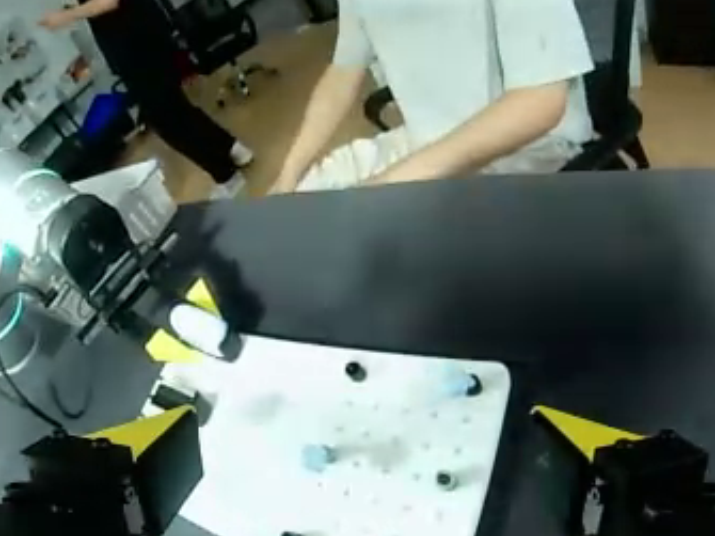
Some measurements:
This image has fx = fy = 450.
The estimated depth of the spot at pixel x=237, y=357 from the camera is 35.7 centimetres.
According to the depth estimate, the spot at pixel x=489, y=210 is 36.3 centimetres from the camera.
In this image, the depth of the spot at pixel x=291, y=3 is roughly 383.3 centimetres.
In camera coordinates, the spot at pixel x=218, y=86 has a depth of 355.6 centimetres.
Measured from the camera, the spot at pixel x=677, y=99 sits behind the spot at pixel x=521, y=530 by 116.8 centimetres.
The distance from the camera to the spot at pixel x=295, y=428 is 29.6 centimetres.
